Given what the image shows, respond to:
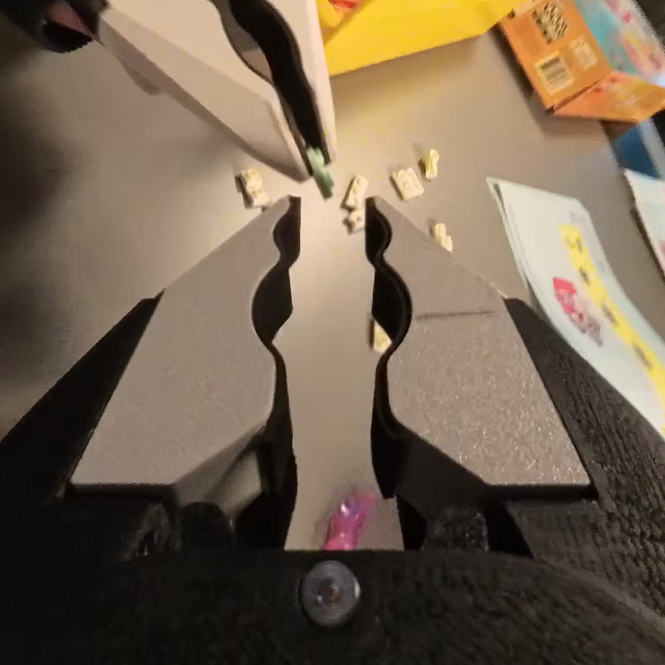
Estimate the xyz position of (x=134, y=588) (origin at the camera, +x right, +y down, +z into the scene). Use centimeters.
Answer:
(-2.0, 2.5, 5.6)

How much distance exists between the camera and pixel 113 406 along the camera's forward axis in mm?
78

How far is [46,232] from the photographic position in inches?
6.38

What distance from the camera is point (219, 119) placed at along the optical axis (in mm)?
121

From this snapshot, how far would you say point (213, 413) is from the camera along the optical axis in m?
0.077

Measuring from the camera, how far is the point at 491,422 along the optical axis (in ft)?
0.247

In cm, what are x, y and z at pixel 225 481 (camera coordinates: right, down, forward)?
(-1.5, 1.9, 7.2)

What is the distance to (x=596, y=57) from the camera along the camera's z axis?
0.387m

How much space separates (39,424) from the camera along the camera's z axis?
0.075 meters

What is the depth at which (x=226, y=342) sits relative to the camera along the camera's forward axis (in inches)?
3.43

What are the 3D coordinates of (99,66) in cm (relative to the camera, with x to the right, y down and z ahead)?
(-9.6, -11.0, 18.8)

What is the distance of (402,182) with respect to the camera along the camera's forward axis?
0.273 m
